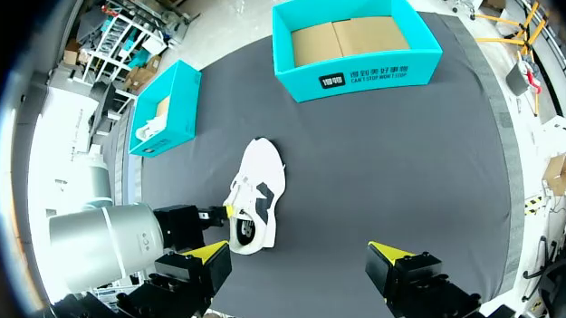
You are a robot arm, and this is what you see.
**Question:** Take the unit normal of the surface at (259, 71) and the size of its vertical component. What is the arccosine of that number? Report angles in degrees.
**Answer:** 0

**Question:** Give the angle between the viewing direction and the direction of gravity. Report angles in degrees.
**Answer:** 25

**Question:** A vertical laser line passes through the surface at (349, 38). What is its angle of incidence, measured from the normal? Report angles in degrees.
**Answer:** 1

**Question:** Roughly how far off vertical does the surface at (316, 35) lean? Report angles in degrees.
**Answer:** 89

